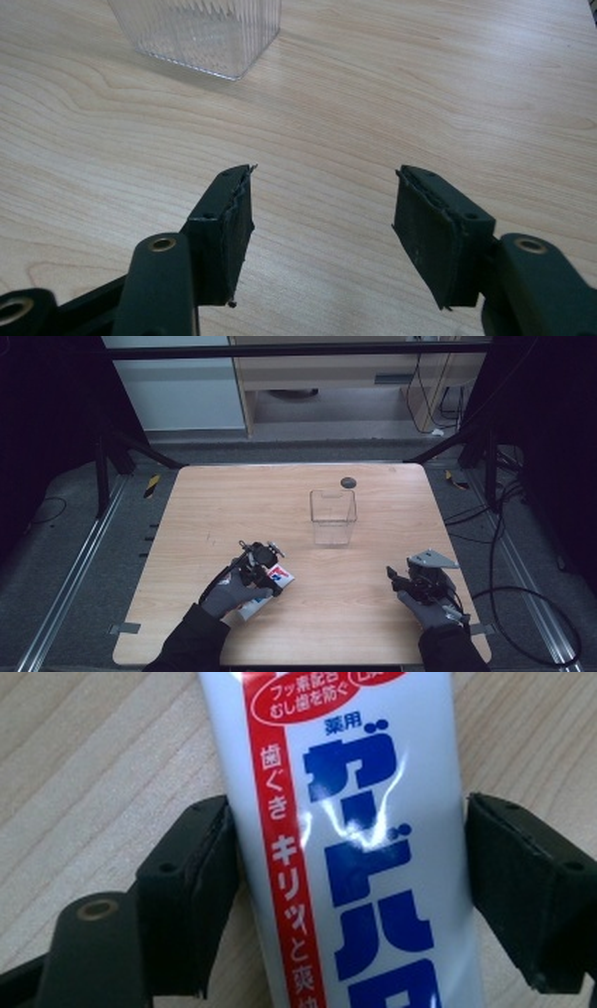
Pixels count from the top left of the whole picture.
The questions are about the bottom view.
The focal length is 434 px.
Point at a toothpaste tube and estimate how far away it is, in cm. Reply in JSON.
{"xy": [353, 852], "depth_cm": 8.7}
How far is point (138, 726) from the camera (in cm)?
10.6
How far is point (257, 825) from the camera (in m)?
0.083
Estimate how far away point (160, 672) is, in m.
0.106
